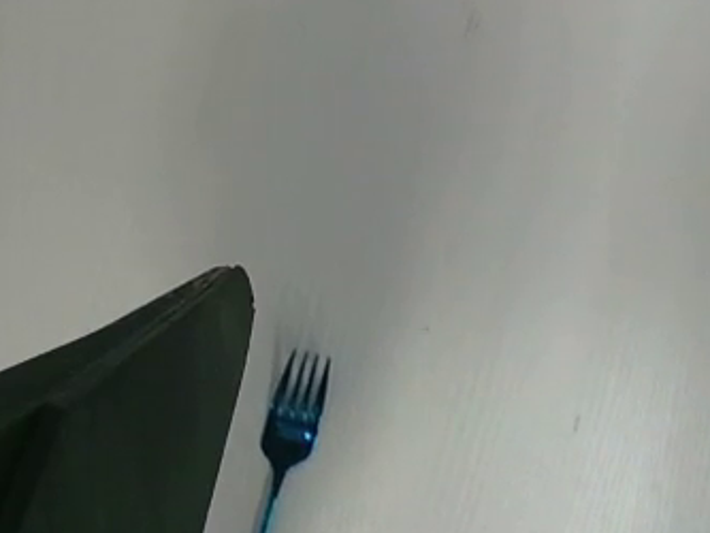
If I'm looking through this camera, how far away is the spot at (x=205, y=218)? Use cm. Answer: 38.7 centimetres
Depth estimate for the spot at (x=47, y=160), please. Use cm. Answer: 38.4 centimetres
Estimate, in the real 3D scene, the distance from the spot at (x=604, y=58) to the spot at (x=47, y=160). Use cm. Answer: 26.0 centimetres
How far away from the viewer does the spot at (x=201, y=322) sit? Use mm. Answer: 131 millimetres
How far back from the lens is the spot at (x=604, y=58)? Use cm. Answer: 38.7 centimetres
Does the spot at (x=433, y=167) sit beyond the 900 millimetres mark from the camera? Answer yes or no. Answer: No
